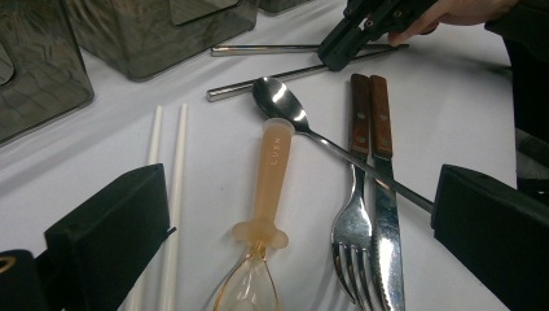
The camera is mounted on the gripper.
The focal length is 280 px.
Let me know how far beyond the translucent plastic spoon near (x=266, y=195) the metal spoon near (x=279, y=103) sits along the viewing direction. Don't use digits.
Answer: five centimetres
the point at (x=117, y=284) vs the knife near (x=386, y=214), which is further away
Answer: the knife near (x=386, y=214)
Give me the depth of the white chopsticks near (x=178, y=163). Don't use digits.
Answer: sixteen centimetres
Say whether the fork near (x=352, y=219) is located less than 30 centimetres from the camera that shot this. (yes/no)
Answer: yes
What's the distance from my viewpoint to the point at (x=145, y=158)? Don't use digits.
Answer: sixteen centimetres
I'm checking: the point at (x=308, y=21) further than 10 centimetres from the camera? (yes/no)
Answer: yes
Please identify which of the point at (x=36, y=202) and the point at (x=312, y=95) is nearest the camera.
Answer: the point at (x=36, y=202)
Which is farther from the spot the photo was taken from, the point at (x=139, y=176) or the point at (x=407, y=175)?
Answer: the point at (x=407, y=175)
